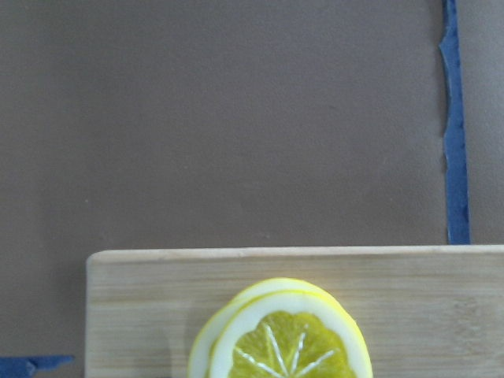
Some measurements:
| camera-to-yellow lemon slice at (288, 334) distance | 13 centimetres. |
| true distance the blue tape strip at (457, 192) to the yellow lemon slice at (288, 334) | 10 centimetres. |
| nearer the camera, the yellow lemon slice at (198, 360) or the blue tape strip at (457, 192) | The yellow lemon slice. |
